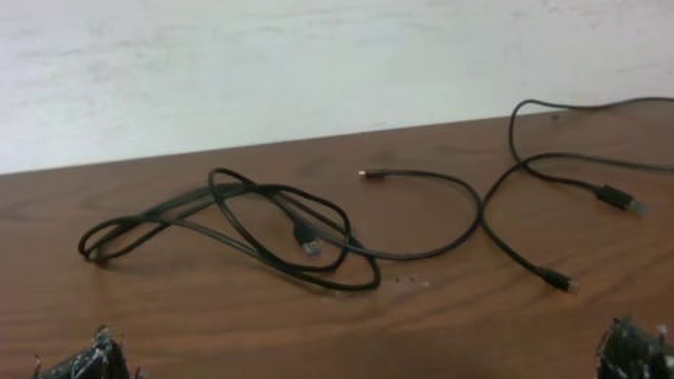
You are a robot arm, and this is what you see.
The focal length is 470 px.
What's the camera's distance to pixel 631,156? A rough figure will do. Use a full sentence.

The distance between the lens and pixel 631,156 is 20 inches.

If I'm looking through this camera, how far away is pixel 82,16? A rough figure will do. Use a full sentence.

In camera coordinates, pixel 82,16 has a depth of 21 inches.

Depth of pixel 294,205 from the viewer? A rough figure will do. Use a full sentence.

The scene depth at pixel 294,205 is 19 inches.

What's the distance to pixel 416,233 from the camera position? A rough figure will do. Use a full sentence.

The scene depth at pixel 416,233 is 16 inches.

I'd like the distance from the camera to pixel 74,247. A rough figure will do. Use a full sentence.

The range from the camera to pixel 74,247 is 18 inches.

